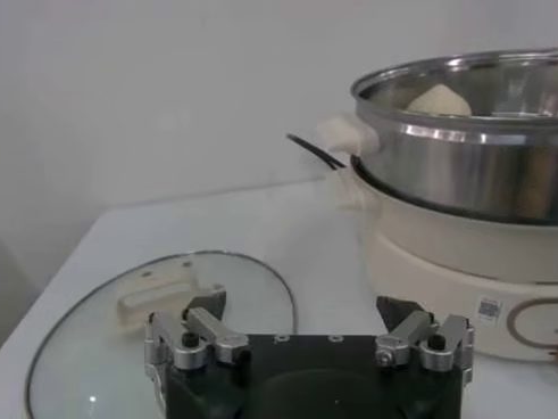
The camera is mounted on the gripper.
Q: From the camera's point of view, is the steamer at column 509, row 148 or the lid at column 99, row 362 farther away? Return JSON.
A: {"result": "lid"}
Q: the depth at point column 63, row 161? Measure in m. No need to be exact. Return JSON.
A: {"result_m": 0.65}
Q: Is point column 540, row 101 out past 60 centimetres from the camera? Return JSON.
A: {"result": false}
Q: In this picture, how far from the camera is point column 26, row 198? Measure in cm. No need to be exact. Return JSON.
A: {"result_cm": 68}
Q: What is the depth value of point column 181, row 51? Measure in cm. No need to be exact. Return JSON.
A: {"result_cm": 59}
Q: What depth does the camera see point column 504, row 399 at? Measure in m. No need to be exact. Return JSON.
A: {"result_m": 0.30}
